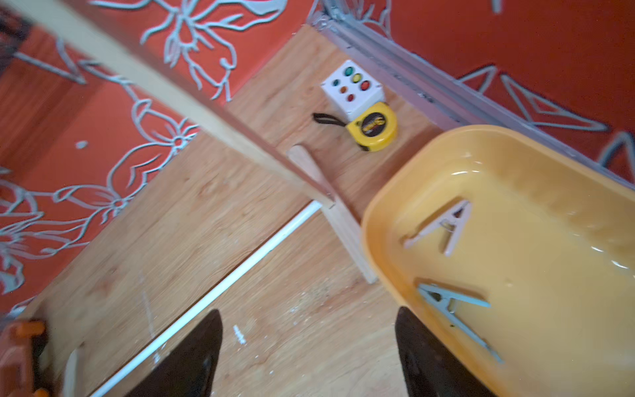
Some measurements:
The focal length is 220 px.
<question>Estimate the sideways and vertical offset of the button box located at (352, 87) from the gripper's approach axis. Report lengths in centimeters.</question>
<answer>Right by 5.7cm and up by 7.3cm.</answer>
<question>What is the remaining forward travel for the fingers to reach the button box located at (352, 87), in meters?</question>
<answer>0.287m.</answer>
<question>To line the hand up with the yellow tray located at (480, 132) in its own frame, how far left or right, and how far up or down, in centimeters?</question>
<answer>Right by 15.2cm and up by 4.5cm.</answer>
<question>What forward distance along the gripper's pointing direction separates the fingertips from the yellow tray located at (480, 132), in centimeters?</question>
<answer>14.1cm.</answer>
